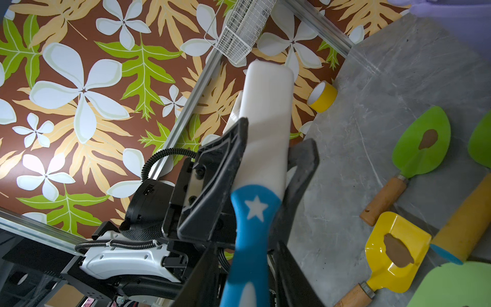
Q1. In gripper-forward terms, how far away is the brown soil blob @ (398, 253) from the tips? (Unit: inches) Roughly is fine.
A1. 4 in.

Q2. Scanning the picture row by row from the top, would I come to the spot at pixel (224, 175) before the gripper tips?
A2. Yes.

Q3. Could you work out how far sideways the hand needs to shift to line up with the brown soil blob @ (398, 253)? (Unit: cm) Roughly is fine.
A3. Right: 21 cm.

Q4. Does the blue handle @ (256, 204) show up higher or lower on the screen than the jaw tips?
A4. Higher.

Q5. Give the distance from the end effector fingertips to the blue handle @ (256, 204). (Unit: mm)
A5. 29 mm.

